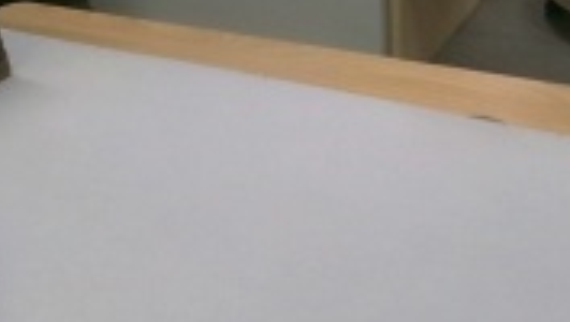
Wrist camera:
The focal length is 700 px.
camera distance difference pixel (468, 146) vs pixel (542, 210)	56 mm
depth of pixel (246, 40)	617 mm
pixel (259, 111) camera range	467 mm
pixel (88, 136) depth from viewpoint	462 mm
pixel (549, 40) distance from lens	1911 mm
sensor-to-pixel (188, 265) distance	343 mm
